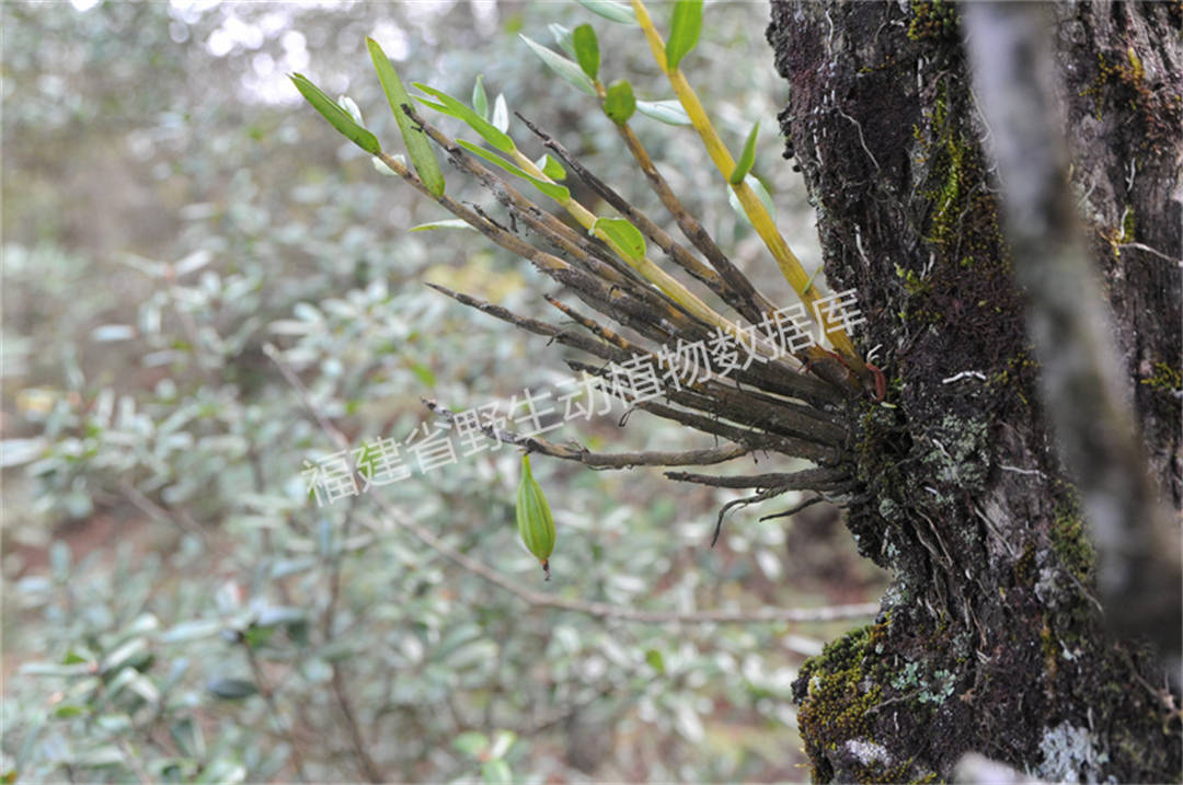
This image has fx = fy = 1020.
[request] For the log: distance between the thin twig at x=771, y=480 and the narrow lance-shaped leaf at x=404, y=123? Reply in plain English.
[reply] The distance from the thin twig at x=771, y=480 to the narrow lance-shaped leaf at x=404, y=123 is 141 mm.
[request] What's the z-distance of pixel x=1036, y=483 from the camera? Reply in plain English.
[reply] Along the camera's viewing axis, pixel x=1036, y=483 is 255 mm out.
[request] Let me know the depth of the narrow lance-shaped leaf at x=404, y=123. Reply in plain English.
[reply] The z-distance from the camera to the narrow lance-shaped leaf at x=404, y=123 is 280 mm.
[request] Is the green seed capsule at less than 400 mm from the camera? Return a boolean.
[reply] true
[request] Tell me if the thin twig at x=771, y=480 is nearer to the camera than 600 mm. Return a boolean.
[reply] true
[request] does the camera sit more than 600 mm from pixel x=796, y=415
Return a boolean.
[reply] false
